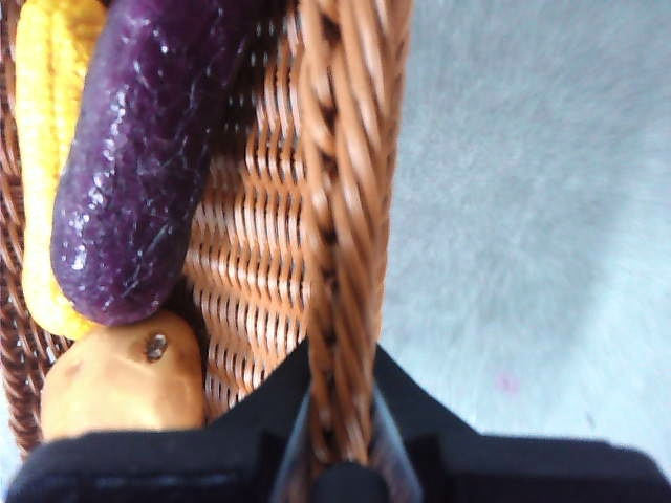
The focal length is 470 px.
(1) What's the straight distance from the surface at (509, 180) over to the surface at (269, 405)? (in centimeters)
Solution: 16.4
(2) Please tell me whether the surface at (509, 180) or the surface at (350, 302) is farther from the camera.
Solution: surface at (509, 180)
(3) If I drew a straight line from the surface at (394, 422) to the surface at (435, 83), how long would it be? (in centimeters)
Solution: 17.3
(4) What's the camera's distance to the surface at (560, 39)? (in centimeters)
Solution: 19.7
